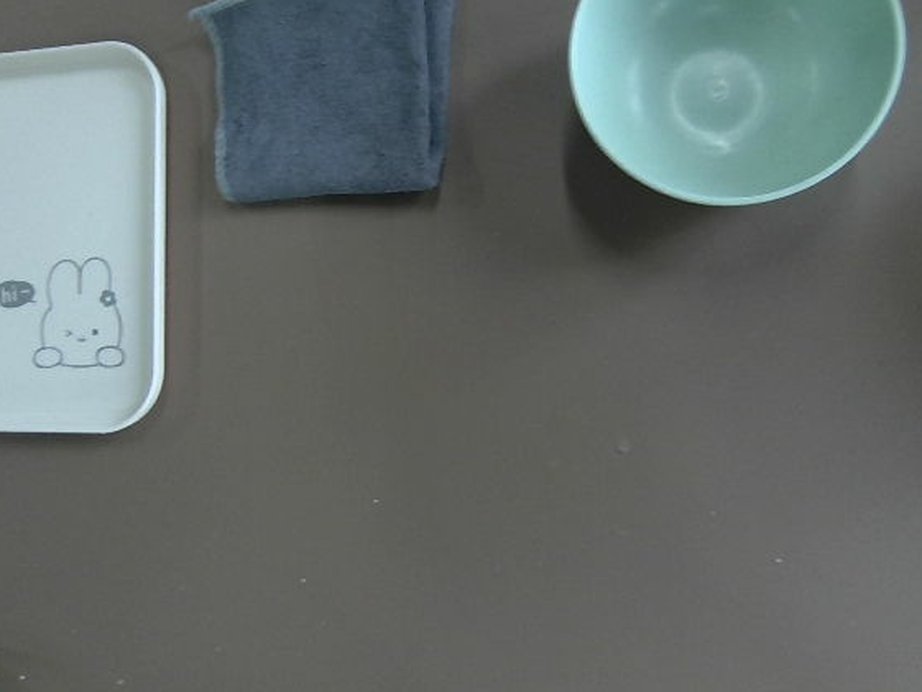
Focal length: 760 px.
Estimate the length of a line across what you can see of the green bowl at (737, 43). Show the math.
Real size ≈ 13.3 cm
Edges: (569, 62), (903, 62)
Size in pixels = 903 - 569 = 334 px
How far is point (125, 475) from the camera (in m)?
0.423
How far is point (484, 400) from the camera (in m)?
0.386
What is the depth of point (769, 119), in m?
0.361
